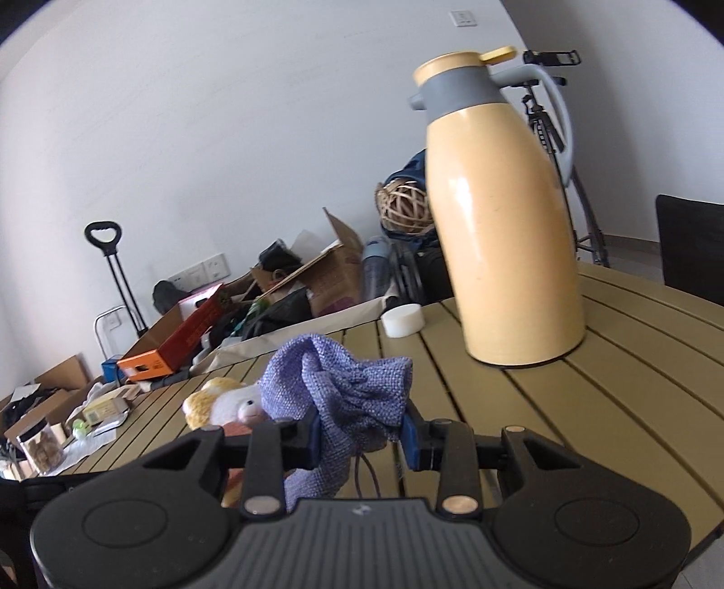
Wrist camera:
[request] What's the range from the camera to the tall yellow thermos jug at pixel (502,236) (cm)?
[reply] 27.0
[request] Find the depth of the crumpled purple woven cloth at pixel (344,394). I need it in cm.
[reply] 12.9
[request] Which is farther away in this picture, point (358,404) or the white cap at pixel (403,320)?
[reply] white cap at pixel (403,320)
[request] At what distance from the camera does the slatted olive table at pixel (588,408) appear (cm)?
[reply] 21.6
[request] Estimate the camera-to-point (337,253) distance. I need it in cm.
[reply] 77.6
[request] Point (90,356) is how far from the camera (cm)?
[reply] 124.4
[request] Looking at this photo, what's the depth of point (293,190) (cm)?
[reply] 109.5
